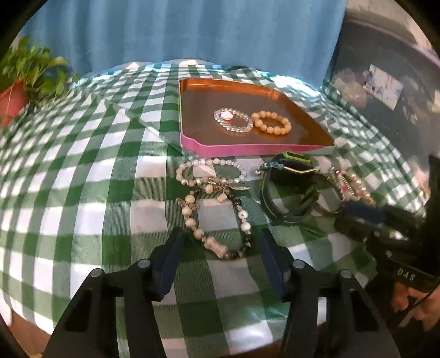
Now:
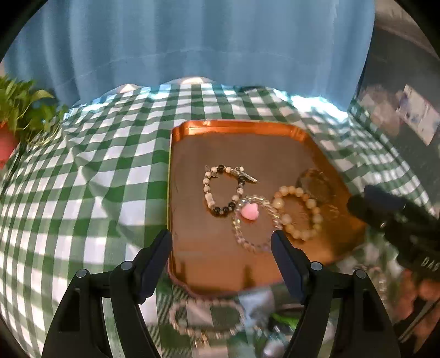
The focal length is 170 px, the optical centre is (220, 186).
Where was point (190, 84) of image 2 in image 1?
[187, 65]
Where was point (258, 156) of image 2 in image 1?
[242, 100]
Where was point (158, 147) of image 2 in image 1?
[168, 90]
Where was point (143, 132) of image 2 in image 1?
[154, 85]
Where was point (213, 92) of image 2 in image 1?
[206, 69]
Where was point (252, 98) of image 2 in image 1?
[237, 74]
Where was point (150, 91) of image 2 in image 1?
[154, 67]
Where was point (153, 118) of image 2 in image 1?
[160, 79]
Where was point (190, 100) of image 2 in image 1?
[188, 72]
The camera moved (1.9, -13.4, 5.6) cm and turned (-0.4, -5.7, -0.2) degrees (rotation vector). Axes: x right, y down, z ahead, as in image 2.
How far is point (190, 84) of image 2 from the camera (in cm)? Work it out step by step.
Same point in image 1: (187, 65)
Lens distortion: too large to triangulate
Estimated depth ≈ 42.9 cm
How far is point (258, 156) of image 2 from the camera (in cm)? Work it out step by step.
Same point in image 1: (242, 100)
Lens distortion: too large to triangulate
Estimated depth ≈ 25.2 cm
